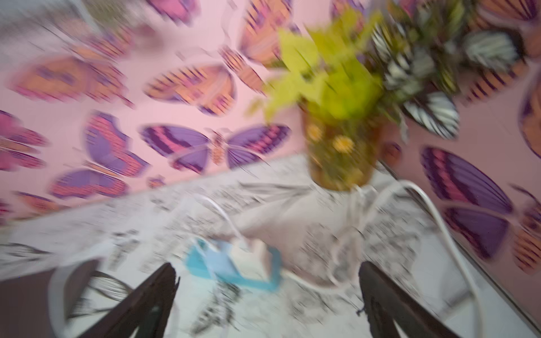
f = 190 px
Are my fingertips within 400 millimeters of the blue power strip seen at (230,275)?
Yes
